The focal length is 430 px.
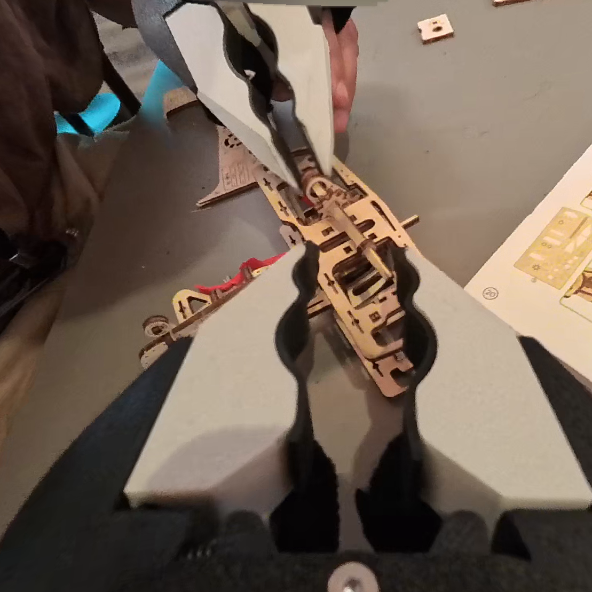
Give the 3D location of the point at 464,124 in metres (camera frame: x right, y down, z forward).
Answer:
(0.109, -0.110, 0.260)

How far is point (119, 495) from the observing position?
2.71 inches

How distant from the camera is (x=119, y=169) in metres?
0.368

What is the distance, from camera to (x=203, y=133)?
35.6 cm

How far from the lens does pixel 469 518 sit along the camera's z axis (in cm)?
5.7

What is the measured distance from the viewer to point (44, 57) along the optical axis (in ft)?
1.181

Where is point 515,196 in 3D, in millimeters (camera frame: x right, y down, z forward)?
(120, -54, 217)

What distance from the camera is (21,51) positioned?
12.76 inches

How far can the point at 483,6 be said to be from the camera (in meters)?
0.323

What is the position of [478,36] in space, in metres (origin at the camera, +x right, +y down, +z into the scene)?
(0.139, -0.195, 0.304)

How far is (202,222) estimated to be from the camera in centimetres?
29.7

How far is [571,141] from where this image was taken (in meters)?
0.222

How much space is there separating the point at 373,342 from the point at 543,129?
0.184 m

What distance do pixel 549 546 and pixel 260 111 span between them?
195 millimetres
